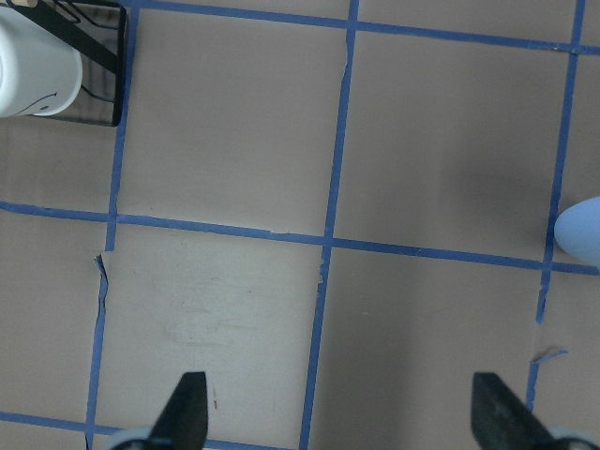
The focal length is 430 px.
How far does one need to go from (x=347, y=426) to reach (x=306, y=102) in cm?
35.9

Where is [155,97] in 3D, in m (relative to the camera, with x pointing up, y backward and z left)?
(0.143, -0.478, 0.162)

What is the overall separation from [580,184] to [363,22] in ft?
0.962

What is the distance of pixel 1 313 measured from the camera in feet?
1.595

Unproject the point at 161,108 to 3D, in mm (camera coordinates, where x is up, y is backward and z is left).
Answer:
(130, -478, 155)

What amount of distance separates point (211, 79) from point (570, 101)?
39.0 centimetres

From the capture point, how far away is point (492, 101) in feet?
1.542

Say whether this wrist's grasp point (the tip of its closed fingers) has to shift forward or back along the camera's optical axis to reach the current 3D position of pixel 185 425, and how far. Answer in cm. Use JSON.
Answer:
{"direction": "back", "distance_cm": 4.1}

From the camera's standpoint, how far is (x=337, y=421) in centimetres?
48.0

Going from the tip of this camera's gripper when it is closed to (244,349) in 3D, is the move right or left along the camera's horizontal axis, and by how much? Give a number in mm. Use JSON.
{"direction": "left", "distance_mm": 77}

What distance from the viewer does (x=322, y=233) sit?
0.477 metres

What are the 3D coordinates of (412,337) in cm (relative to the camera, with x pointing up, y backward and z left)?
(-12.2, -47.7, -12.0)

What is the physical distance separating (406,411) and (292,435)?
0.420 feet

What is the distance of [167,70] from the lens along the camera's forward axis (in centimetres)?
47.7

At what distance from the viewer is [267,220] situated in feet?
1.568

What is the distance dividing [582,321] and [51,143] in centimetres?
61.5

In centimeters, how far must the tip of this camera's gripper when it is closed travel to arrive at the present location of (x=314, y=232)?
32.1

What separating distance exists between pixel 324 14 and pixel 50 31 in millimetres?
270

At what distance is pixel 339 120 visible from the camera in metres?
0.474

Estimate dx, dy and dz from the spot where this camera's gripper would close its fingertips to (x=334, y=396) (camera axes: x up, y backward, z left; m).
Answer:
(-0.129, -0.320, -0.023)

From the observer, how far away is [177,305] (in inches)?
18.97

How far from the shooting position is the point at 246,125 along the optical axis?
477 mm
